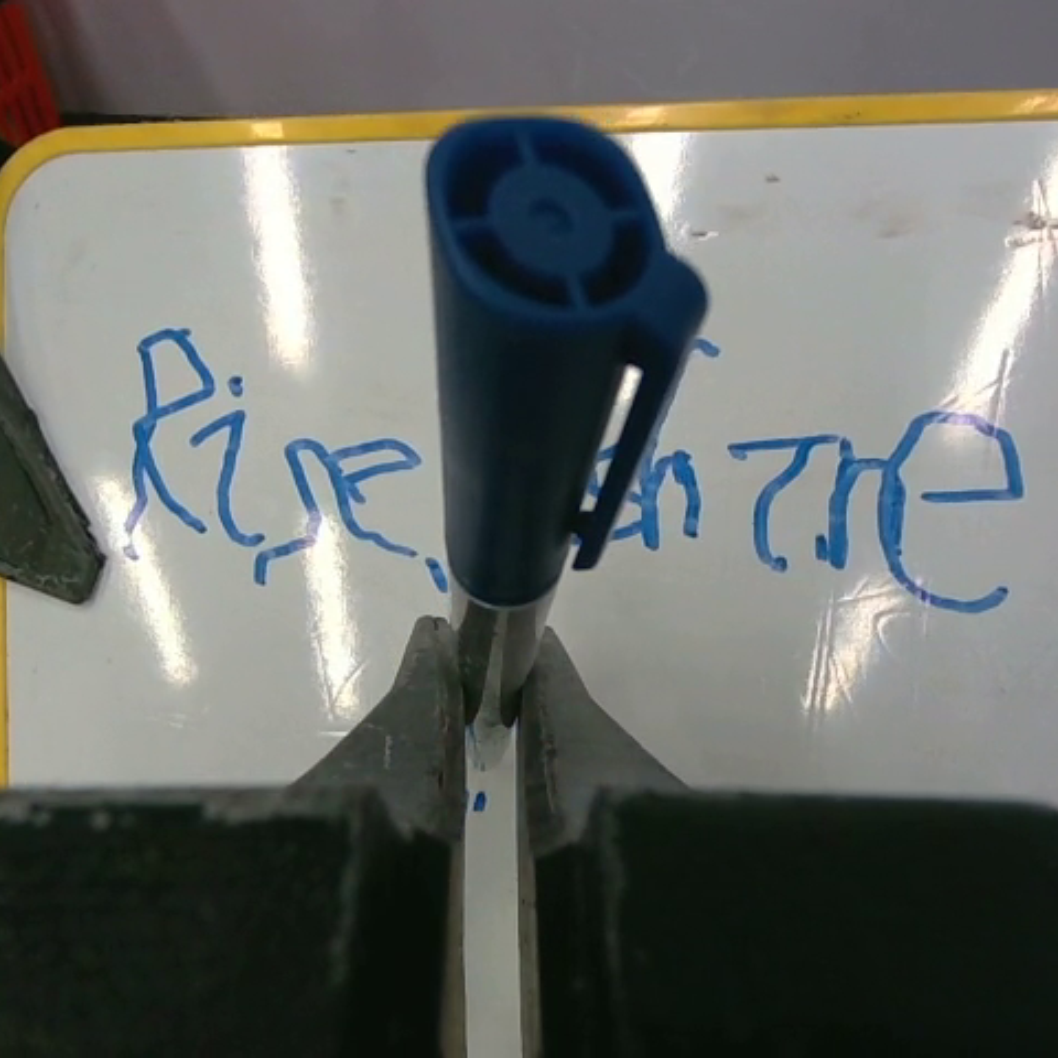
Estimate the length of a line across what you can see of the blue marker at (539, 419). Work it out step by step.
True span ≈ 1.4 cm
Opposite edges: (441, 425), (664, 413)
Span in pixels = √((664 - 441)² + (425 - 413)²) = 223 px
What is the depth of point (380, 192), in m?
0.19
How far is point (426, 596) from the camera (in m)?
0.20
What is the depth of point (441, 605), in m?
0.20
